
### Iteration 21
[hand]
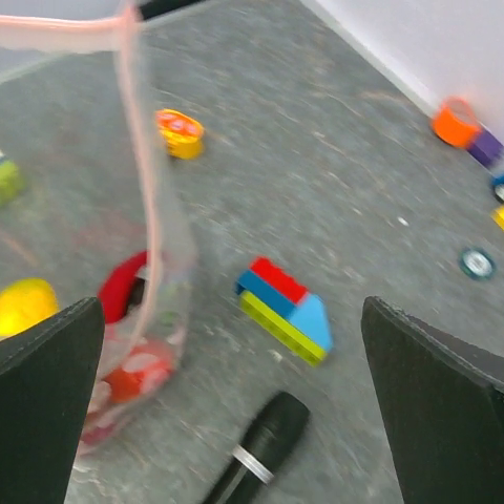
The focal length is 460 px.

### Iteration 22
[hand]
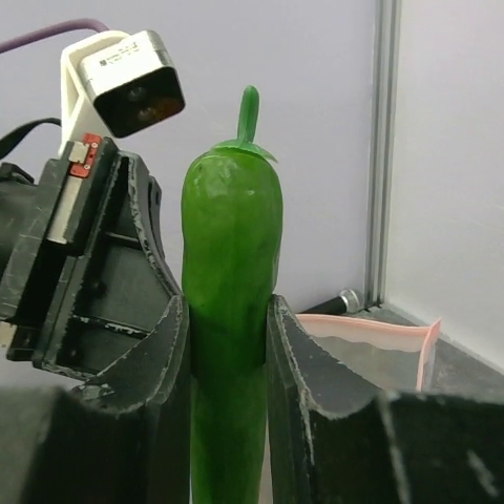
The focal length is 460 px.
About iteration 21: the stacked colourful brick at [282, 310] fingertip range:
0.299 metres
